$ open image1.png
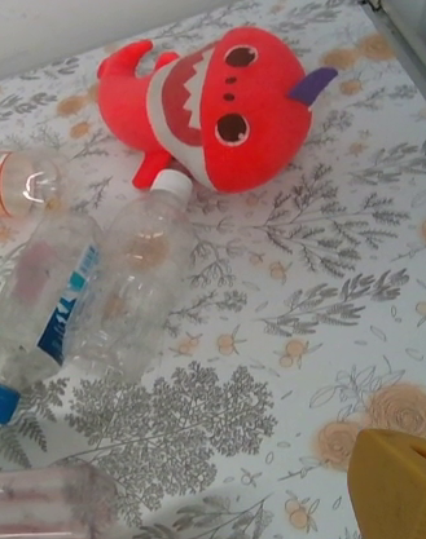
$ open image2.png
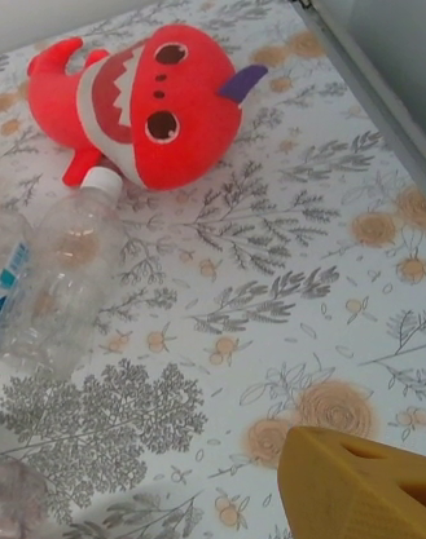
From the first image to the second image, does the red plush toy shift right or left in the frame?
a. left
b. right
a
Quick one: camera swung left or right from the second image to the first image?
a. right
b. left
b
